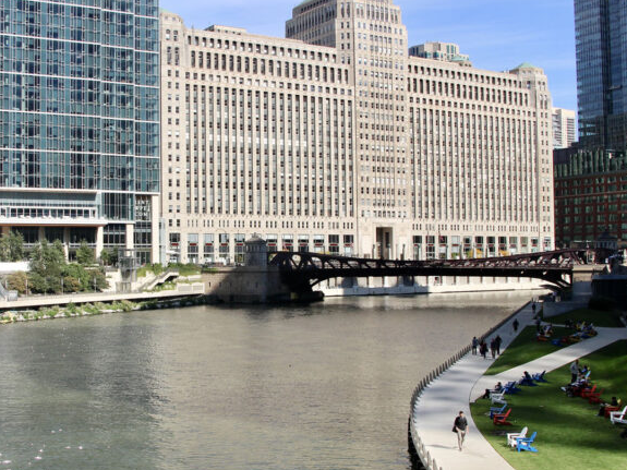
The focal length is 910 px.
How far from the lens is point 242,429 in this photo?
5714 cm

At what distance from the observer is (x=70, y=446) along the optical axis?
52403 millimetres

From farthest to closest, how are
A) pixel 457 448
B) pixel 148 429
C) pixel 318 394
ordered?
1. pixel 318 394
2. pixel 148 429
3. pixel 457 448

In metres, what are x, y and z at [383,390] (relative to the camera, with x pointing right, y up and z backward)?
(5.37, -12.15, -71.38)

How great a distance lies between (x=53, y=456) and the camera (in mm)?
50024

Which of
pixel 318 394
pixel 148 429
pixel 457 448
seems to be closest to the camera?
pixel 457 448

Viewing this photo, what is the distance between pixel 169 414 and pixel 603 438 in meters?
28.1

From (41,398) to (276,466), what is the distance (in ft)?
89.7

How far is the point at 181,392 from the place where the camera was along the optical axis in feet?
234

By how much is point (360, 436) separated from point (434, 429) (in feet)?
18.9

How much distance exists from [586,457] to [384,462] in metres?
10.1

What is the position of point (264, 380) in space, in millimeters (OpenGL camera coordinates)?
(-4212, -12409, -77554)

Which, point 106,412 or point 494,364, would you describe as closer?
point 106,412

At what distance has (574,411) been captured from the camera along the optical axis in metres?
56.4

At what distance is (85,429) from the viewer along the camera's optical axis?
5715 centimetres

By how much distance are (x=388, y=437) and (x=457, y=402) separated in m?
6.73

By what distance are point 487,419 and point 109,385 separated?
34.1m

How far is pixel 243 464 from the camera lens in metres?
48.4

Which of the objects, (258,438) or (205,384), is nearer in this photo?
(258,438)

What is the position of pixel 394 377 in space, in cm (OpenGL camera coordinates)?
(679, -1216, -7809)

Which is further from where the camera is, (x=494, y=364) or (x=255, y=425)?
(x=494, y=364)

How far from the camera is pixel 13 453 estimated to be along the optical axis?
167 feet

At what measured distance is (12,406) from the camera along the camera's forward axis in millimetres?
64685
